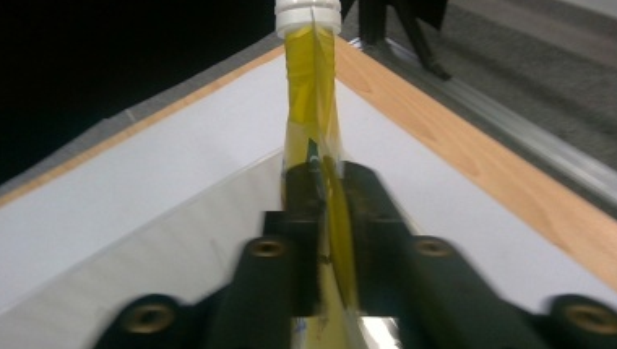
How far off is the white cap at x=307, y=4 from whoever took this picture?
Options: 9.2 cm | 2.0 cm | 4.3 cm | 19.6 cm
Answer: 9.2 cm
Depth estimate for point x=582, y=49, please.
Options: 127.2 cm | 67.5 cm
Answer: 127.2 cm
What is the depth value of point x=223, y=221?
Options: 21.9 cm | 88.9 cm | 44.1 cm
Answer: 21.9 cm
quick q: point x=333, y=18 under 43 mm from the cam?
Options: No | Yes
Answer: No
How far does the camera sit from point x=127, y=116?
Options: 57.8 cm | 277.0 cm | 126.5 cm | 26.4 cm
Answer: 126.5 cm
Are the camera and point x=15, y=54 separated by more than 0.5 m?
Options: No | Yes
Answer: Yes
